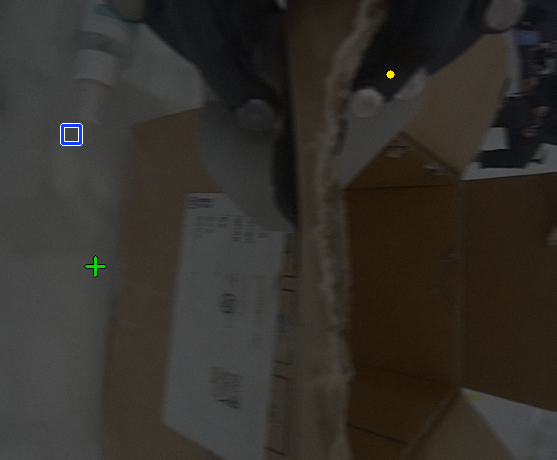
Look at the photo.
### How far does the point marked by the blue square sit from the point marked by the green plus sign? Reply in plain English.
The distance is about 90 mm.

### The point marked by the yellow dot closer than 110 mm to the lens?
Yep

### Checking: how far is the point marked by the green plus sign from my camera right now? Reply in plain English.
I'd say 264 mm.

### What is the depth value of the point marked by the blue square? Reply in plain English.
251 mm.

